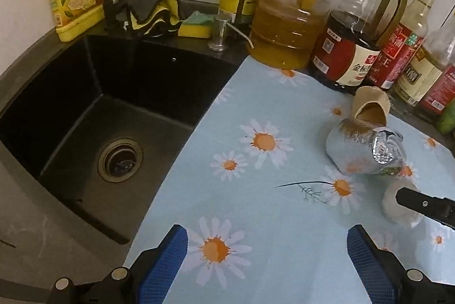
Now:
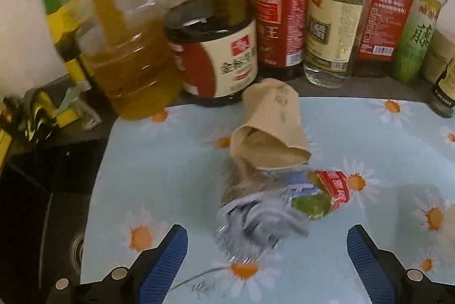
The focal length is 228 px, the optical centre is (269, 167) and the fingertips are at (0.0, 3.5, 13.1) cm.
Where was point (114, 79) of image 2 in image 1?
[272, 26]
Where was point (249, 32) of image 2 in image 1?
[377, 54]
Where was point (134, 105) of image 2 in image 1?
[268, 53]
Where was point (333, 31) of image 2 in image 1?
[420, 79]
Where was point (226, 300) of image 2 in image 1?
[326, 206]
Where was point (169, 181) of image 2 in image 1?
[294, 116]
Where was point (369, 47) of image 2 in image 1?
[431, 99]
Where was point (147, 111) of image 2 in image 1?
[277, 64]
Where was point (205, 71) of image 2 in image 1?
[344, 61]
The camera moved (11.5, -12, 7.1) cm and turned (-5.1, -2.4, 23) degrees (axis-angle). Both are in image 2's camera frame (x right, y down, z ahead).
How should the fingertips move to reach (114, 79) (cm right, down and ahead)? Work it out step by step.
Same point in image 1: (272, 26)
Lens distortion: too large to triangulate
Depth: about 20.7 cm
Right of the camera: about -18.0 cm
Down from the camera: about -10.2 cm
From the fingertips = (right, down, depth) - fingertips = (-18.0, -10.2, 20.7) - (0.0, 3.5, 13.1) = (-18.0, -13.7, 7.6) cm
If I closed now, would that point be between the fingertips? no
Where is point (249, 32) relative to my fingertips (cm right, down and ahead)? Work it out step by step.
Same point in image 1: (377, 54)
Lens distortion: too large to triangulate
Depth: about 20.5 cm
Right of the camera: about -2.0 cm
Down from the camera: about -13.9 cm
From the fingertips = (right, down, depth) - fingertips = (-2.0, -13.9, 20.5) - (0.0, 3.5, 13.1) = (-2.0, -17.4, 7.4) cm
If I closed now, would that point be between the fingertips? no
